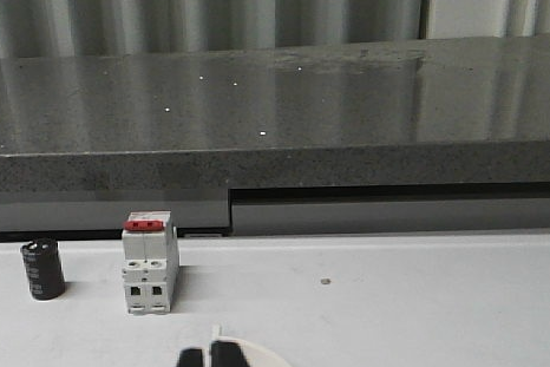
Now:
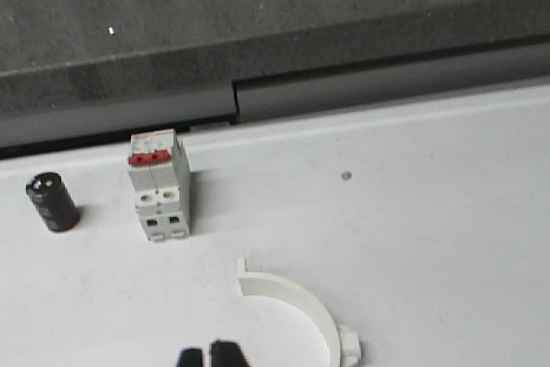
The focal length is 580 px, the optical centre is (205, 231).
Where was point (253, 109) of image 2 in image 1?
[245, 225]
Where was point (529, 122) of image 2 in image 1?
[498, 258]
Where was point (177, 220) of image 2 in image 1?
[160, 292]
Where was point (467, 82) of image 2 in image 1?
[442, 225]
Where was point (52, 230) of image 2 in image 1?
[35, 297]
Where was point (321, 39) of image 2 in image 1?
[311, 160]
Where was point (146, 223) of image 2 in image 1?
[130, 291]
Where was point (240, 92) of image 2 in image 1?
[234, 206]
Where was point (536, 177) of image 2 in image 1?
[505, 298]
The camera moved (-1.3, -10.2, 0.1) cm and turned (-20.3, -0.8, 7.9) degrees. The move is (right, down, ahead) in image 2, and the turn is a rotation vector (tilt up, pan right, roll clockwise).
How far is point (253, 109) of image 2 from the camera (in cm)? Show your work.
Match in image 1: (245, 225)
Lens distortion: small
Without the rotation = (245, 225) rotated by (20.3, 0.8, -7.9) degrees = (240, 3)
Shift in y = 3 - 109 = -106 px
Pixels from centre = 3 - 231 = -228 px
Depth = (focal length * move down - pixels from centre * move ahead) / shift = (580 * (-10.2) - (-228) * 0.1) / (-106) = (-5916 - (-22.8)) / (-106) = -5893.2 / (-106) = 55.6 cm
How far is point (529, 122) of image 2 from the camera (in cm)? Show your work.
Match in image 1: (498, 258)
Lens distortion: small
Without the rotation = (498, 258) rotated by (20.3, 0.8, -7.9) degrees = (513, 1)
Shift in y = 1 - 122 = -121 px
Pixels from centre = 1 - 231 = -230 px
Depth = (focal length * move down - pixels from centre * move ahead) / shift = (580 * (-10.2) - (-230) * 0.1) / (-121) = (-5916 - (-23)) / (-121) = -5893 / (-121) = 48.7 cm
